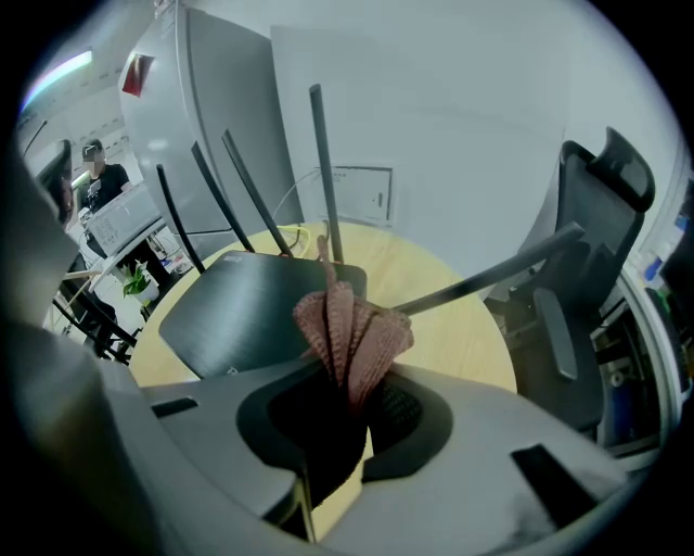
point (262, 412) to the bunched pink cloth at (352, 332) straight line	59 mm.
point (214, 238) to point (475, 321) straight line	788 mm.
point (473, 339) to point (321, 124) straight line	283 mm.
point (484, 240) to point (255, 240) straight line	691 mm.
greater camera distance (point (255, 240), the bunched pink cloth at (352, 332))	Point (255, 240).
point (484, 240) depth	460 mm.
